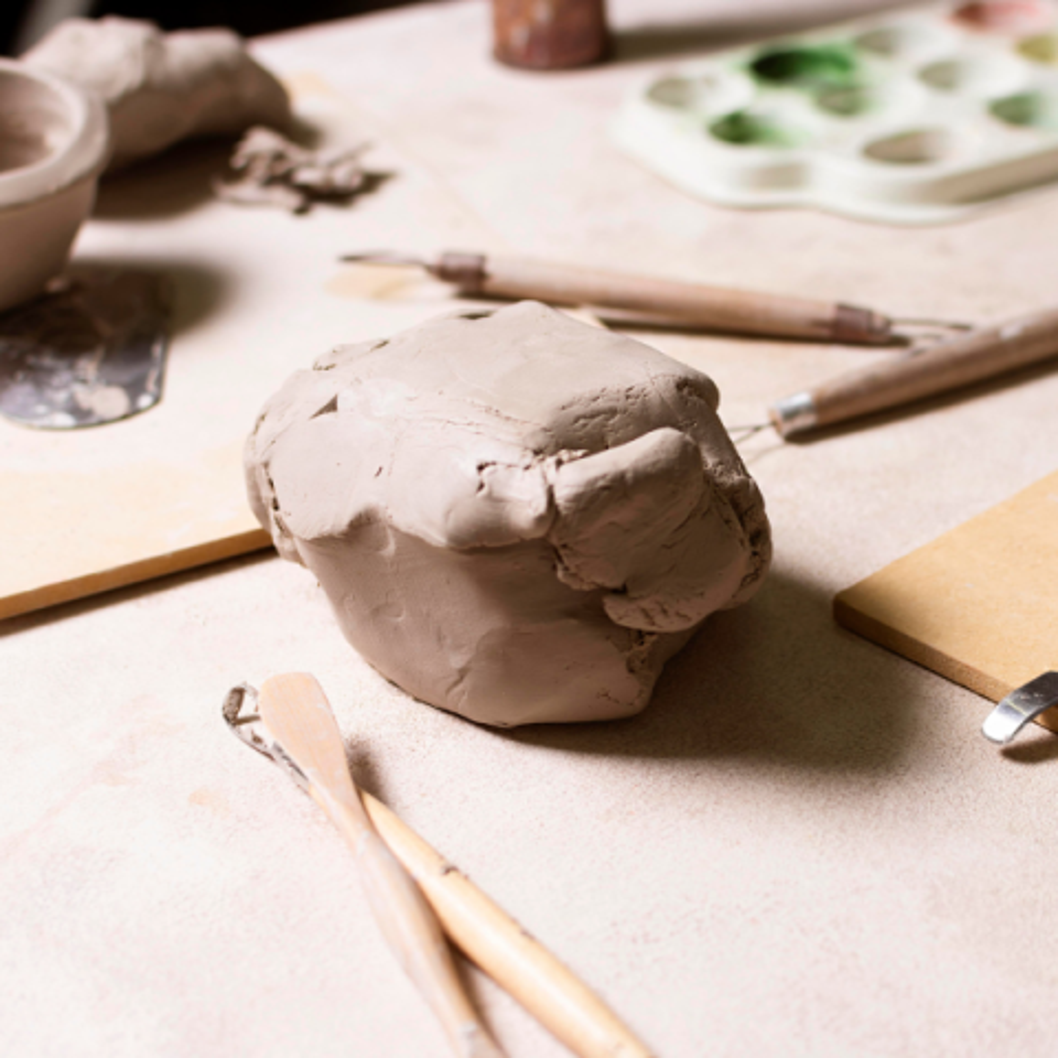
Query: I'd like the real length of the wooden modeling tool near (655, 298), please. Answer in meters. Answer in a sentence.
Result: The true length of the wooden modeling tool near (655, 298), not its pixel size, is 0.202 meters.
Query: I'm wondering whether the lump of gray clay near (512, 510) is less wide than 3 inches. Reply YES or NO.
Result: NO
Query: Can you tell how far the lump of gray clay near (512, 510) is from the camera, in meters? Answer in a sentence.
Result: From the lens, the lump of gray clay near (512, 510) is about 0.386 meters away.
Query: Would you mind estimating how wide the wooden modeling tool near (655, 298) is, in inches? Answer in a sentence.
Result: The breadth of the wooden modeling tool near (655, 298) is about 0.5 inches.
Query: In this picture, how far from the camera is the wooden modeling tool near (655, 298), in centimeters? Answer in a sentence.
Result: The estimated depth of the wooden modeling tool near (655, 298) from the camera is 57.2 centimeters.
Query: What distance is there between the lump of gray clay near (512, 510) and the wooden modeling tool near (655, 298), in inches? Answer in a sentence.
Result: Measured point to point, the lump of gray clay near (512, 510) and the wooden modeling tool near (655, 298) are 8.0 inches apart.
